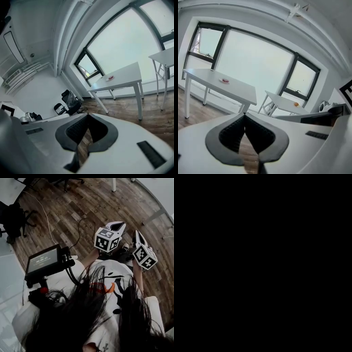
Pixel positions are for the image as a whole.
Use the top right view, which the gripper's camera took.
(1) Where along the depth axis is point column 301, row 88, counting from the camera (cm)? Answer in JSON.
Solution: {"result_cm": 184.8}
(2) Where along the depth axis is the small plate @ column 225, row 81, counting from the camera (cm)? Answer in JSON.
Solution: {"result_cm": 71.4}
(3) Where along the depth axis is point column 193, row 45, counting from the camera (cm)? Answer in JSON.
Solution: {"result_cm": 94.3}
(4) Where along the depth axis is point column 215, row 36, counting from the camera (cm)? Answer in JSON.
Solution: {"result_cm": 109.8}
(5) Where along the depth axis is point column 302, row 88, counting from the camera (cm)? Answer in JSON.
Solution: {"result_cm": 187.1}
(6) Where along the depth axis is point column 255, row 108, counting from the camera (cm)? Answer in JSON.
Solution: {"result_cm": 173.3}
